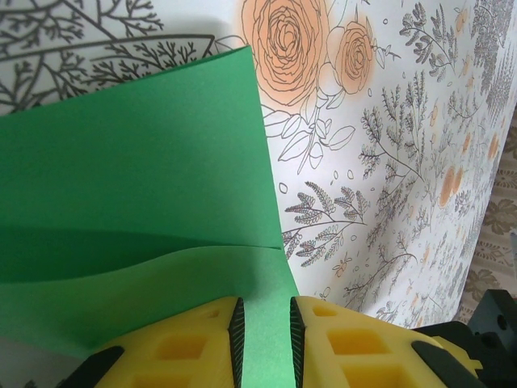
Input: In the wrist view, how should the gripper be shifted to sit in line with the paper seen at <137, 162>? [inches]
Output: Left by 1.1 inches; up by 1.9 inches.
